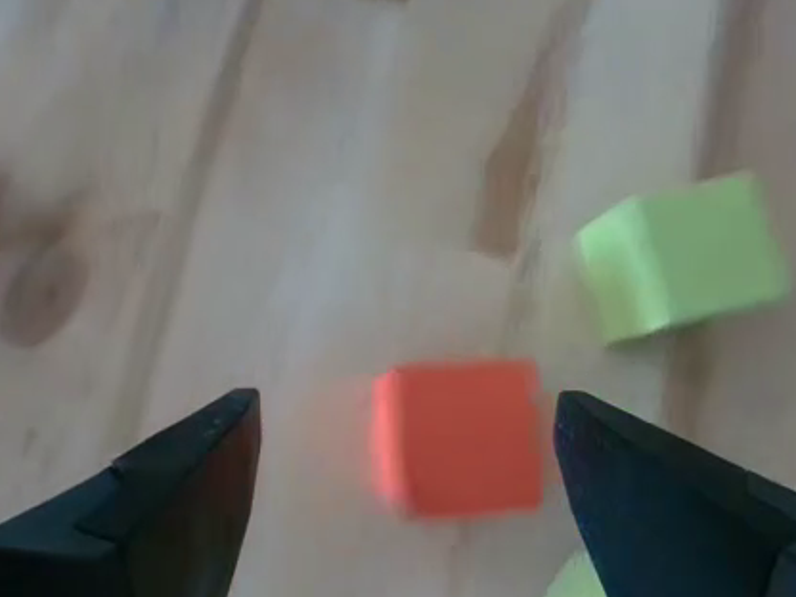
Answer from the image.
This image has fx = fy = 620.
To bring the green block seen at (680,257) into the middle of the view after focusing on the orange block seen at (456,412), should I tell the operator to pan left or right?
=> right
Suppose an object were set at the exact midpoint of the green block seen at (680,257) and the orange block seen at (456,412). Would it show up right of the green block seen at (680,257) in the image?
=> no
If a banner gradually covered the image from the top down, which of the orange block seen at (456,412) or the green block seen at (680,257) would be hidden first?
=> the green block
With y growing downward, would a filter keeping objects whose y is greater than the y of the orange block seen at (456,412) keep the green block seen at (680,257)?
=> no
